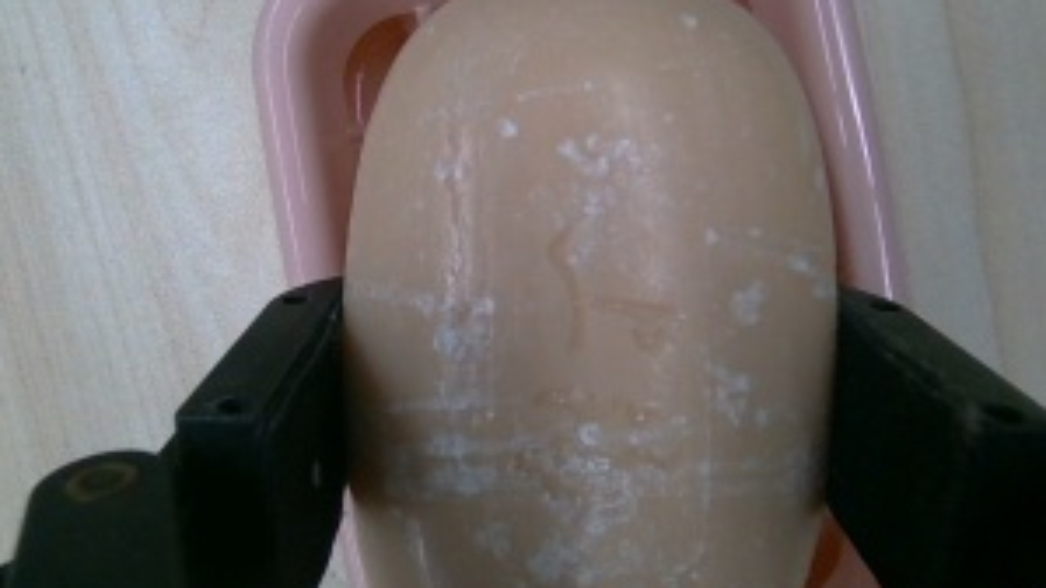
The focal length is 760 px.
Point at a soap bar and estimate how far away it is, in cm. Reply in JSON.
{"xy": [589, 264], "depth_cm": 7.1}
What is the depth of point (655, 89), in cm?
7.3
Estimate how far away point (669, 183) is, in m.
0.07
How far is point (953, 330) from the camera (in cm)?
13.8
